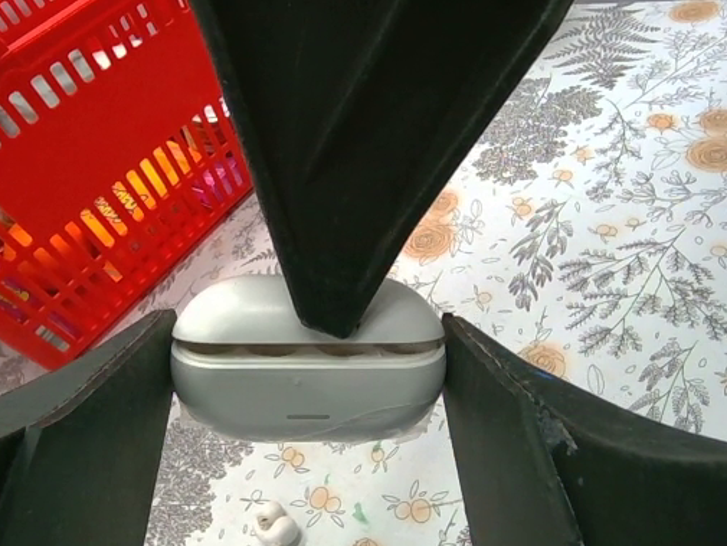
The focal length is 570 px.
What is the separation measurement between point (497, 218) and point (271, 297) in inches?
13.60

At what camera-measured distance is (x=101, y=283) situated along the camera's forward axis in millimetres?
458

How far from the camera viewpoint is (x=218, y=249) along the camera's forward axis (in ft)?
1.700

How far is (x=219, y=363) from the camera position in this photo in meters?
0.126

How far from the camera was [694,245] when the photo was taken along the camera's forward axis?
15.21 inches

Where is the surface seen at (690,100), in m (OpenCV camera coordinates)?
(0.268, -0.142, 0.481)

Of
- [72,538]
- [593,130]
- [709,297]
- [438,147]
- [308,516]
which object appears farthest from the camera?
[593,130]

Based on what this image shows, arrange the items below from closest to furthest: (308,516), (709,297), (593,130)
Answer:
(308,516), (709,297), (593,130)

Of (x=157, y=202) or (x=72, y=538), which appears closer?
(x=72, y=538)

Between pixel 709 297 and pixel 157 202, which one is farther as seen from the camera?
pixel 157 202

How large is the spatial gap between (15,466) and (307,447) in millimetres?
309

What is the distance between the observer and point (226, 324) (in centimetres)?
12.7

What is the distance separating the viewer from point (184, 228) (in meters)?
0.511

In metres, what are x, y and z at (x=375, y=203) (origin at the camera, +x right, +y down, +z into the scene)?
(0.002, -0.014, 0.111)

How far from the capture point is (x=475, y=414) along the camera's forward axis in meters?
0.120

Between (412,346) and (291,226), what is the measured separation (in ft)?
0.135

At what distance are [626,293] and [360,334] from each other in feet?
0.983

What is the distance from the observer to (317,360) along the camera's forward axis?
128 millimetres

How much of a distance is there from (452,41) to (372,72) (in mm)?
15

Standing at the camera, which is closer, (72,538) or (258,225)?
(72,538)

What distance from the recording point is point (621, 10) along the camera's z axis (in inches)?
23.50

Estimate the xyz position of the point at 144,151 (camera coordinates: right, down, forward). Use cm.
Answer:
(-17.6, -9.7, 43.8)

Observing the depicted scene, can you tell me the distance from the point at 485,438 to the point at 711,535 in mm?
58
